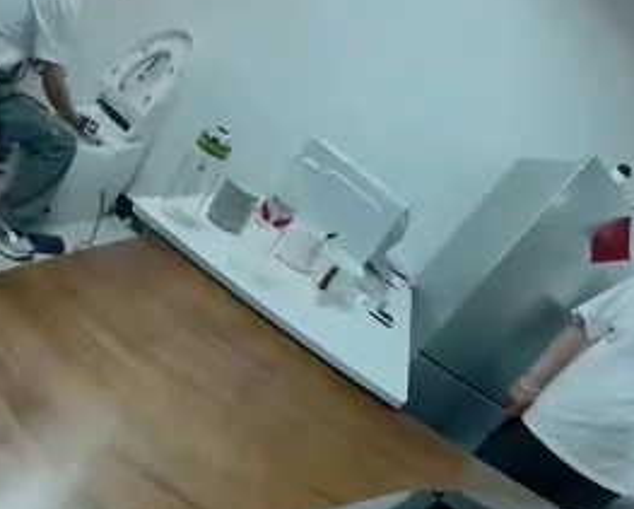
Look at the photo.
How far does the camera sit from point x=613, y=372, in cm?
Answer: About 71.5 cm.
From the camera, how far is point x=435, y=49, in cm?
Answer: About 153.8 cm.
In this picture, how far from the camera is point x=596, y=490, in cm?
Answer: About 66.9 cm.
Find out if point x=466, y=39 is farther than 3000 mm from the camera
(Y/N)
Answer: N.
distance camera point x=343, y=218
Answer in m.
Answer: About 0.913 m.
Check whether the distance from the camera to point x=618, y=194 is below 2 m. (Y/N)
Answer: Y.
